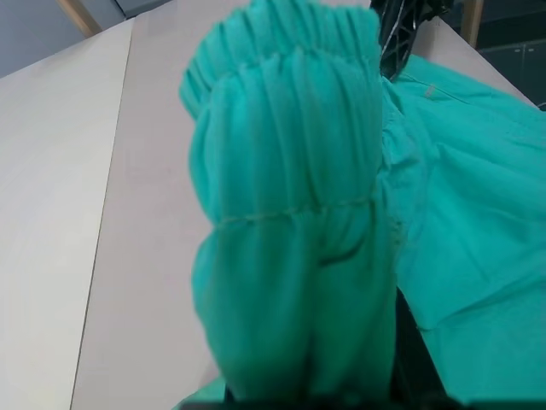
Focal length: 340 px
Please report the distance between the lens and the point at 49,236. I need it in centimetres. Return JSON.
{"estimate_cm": 33.2}
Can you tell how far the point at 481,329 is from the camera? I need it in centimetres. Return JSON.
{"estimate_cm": 14.5}
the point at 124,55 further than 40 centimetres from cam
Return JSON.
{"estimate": true}
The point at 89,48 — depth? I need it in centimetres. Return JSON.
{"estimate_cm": 57.4}
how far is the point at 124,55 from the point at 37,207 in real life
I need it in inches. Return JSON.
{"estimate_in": 10.8}
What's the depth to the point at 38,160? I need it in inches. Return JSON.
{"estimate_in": 16.5}
